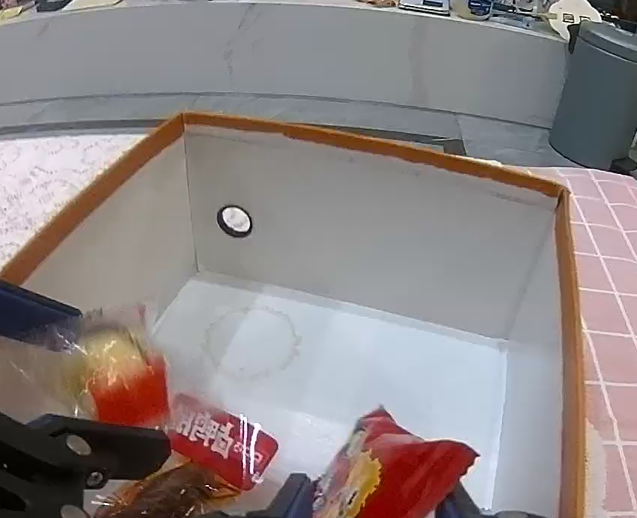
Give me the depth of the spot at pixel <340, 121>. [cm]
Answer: 157.0 cm
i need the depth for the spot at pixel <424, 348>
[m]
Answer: 0.322 m
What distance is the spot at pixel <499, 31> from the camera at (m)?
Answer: 1.458 m
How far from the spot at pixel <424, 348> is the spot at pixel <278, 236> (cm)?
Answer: 10.8 cm
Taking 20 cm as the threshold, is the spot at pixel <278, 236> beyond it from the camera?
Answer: Yes
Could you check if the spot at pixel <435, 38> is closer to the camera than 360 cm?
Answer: Yes
